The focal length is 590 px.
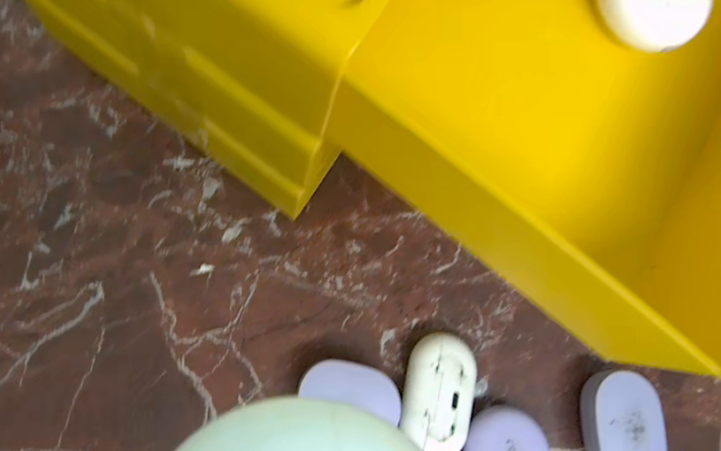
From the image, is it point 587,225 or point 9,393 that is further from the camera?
point 9,393

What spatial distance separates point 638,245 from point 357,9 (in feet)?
0.527

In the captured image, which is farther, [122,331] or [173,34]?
[122,331]

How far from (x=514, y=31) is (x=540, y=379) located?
21.9 cm

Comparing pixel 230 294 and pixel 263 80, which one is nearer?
pixel 263 80

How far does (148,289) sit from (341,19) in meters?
0.248

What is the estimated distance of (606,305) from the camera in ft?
0.676

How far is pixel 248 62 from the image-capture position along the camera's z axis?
205mm

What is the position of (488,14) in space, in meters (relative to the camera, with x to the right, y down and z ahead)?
(0.055, -0.087, 0.261)

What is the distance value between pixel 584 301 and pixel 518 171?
0.199 ft

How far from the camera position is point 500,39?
26.1 cm

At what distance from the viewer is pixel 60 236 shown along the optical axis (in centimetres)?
35.7

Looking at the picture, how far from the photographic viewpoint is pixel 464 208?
0.693 feet

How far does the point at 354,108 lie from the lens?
0.193 metres

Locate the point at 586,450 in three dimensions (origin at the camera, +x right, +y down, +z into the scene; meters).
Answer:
(0.133, 0.125, 0.387)

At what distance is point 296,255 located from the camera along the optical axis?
381mm

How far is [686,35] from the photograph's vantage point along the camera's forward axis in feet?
0.869
